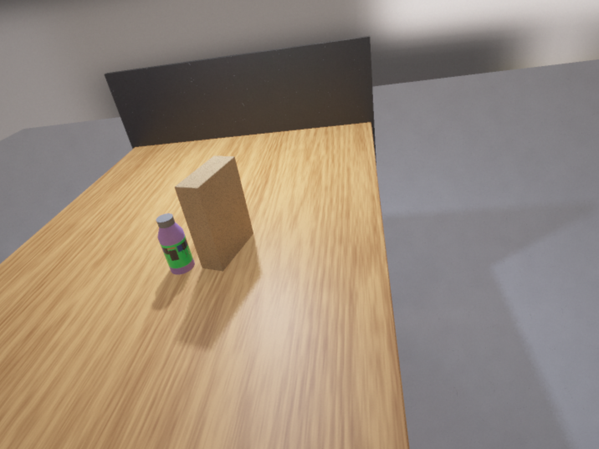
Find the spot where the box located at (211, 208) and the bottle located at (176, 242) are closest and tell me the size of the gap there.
Roughly 2.0 cm
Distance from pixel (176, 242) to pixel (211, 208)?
Roughly 9.5 cm
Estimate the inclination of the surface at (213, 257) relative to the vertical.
Roughly 0 deg
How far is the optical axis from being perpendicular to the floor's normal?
Roughly 32 deg
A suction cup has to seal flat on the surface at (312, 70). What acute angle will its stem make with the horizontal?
Roughly 0 deg
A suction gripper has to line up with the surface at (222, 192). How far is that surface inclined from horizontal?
Roughly 90 deg
